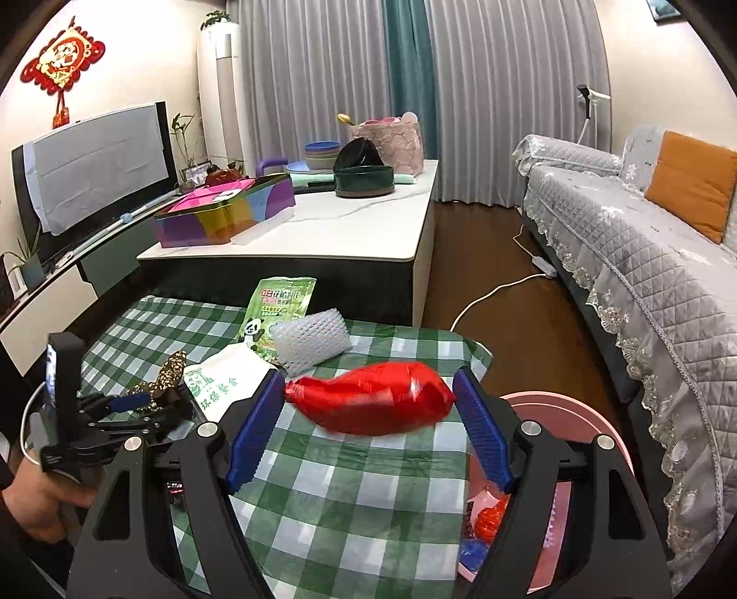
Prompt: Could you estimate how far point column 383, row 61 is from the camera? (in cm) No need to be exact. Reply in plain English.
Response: The distance from the camera to point column 383, row 61 is 150 cm.

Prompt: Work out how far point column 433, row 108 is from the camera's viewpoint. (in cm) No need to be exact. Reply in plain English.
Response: In camera coordinates, point column 433, row 108 has a depth of 166 cm.

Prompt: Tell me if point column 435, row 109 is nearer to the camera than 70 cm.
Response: No

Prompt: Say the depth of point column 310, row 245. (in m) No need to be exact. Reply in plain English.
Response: Point column 310, row 245 appears at a camera distance of 0.38 m.

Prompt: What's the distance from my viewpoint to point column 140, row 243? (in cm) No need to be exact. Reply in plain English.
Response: From the lens, point column 140, row 243 is about 111 cm away.

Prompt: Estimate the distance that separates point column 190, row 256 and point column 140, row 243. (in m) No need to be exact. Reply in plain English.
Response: Going straight from point column 190, row 256 to point column 140, row 243 covers 1.15 m.

